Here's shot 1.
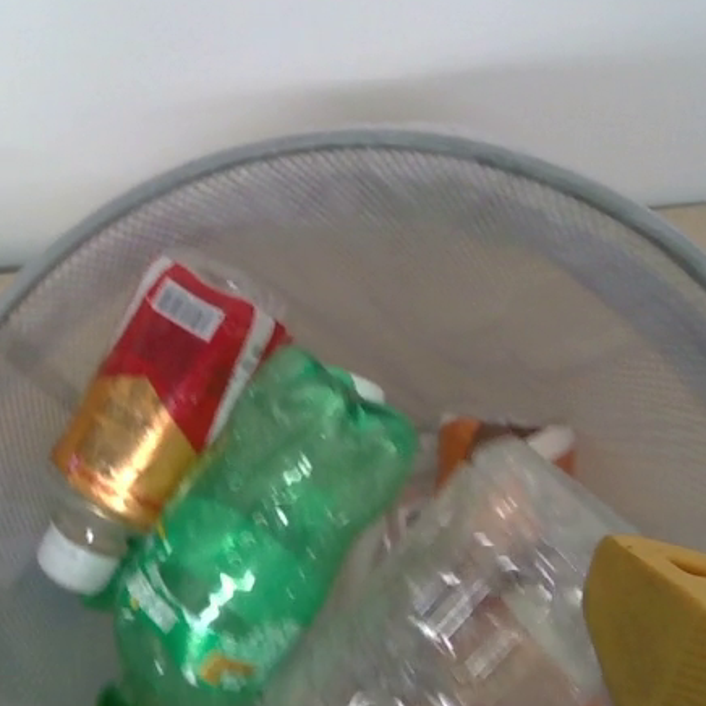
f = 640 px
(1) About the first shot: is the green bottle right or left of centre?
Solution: Left
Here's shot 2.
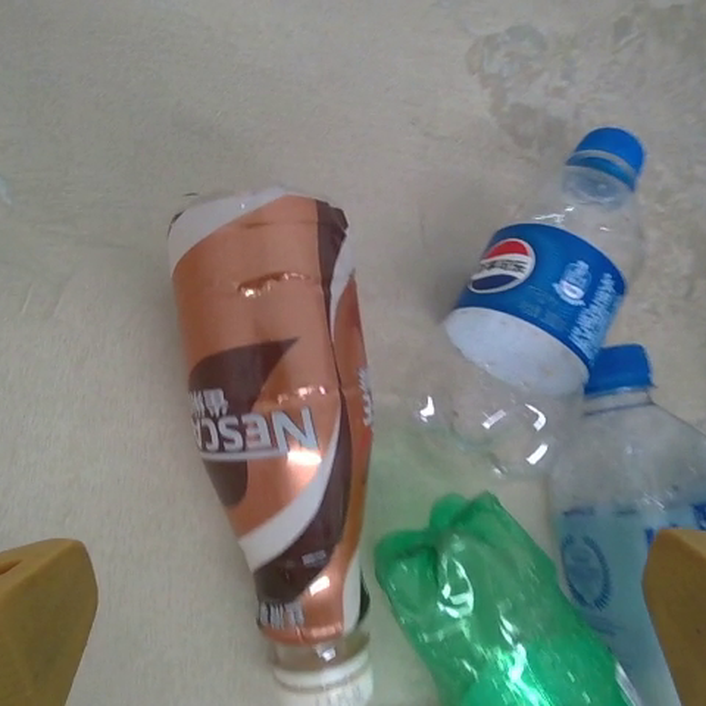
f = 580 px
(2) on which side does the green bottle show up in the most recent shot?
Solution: Right
